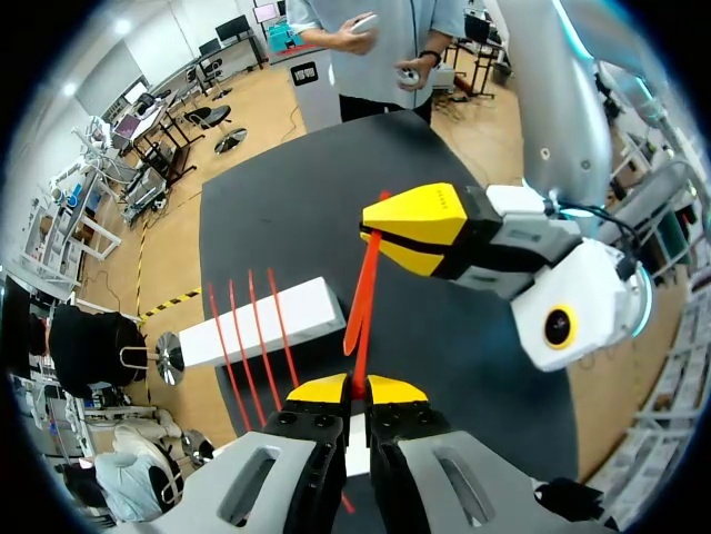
Input: Measure how far pixel (469, 328) and pixel (410, 340) are from each other. Report lengths in inches.
Output: 4 inches
Input: What's farther from the viewpoint: pixel (313, 330) or pixel (410, 340)?
Output: pixel (410, 340)
Input: Camera distance of pixel (252, 273)? Report lengths in inches.
Output: 18 inches
